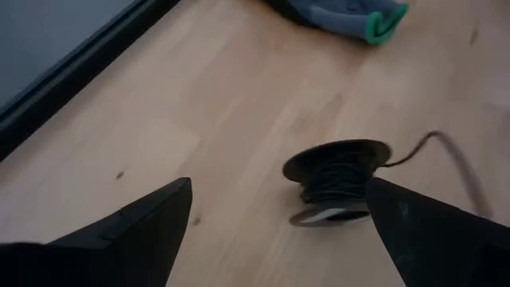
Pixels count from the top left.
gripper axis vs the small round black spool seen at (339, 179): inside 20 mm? no
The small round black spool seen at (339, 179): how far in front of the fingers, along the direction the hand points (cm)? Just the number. 3.6
